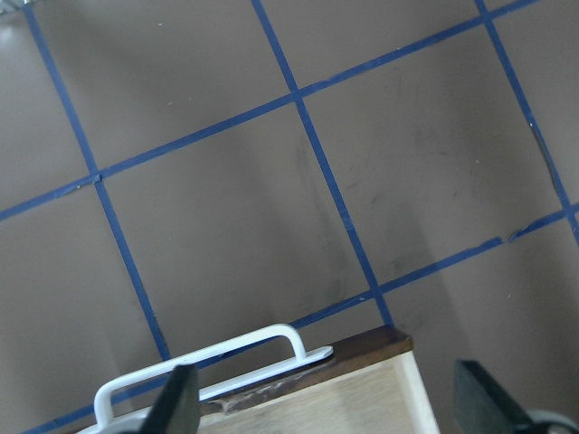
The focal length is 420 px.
the spot at pixel (231, 81) distance to camera: 475 mm
distance camera to the spot at pixel (8, 113): 470 mm
the spot at pixel (428, 55) camera range: 478 mm
